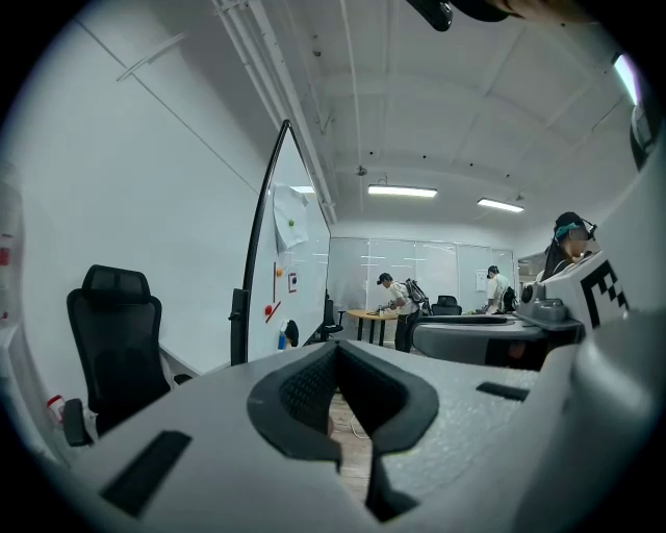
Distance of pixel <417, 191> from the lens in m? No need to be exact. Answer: Roughly 2.5 m
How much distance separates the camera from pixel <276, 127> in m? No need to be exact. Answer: Roughly 1.4 m
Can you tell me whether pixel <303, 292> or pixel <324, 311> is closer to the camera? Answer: Pixel <303, 292>
